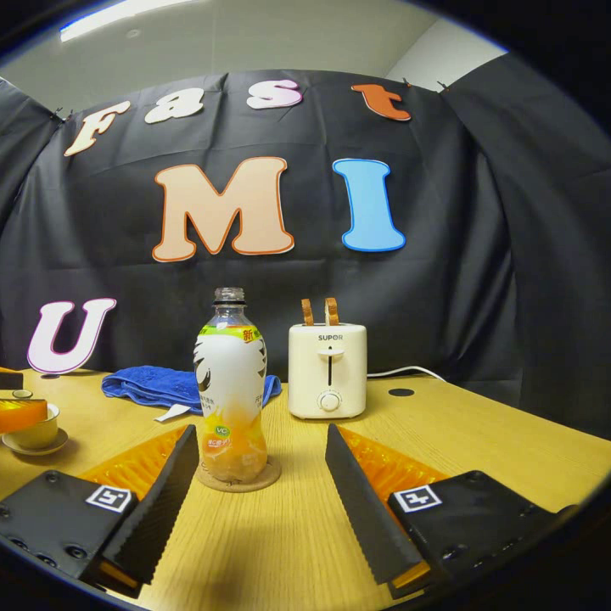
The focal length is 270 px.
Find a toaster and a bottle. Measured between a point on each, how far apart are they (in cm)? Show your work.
Toaster: at (328, 346), depth ≈ 40.7 cm
Bottle: at (230, 346), depth ≈ 21.7 cm
Offset in the image plane ≈ 12.7 cm
Depth offset = 40.7 - 21.7 = 19.0 cm
Distance = sqrt(offset in the image plane^2 + depth offset^2) = sqrt(12.7^2 + 19.0^2) = 22.9 cm
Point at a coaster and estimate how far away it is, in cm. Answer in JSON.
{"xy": [268, 476], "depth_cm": 25.0}
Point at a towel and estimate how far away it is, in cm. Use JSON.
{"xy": [151, 384], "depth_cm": 50.6}
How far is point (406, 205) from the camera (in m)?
0.614
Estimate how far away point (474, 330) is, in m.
0.598
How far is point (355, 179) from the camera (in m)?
0.626
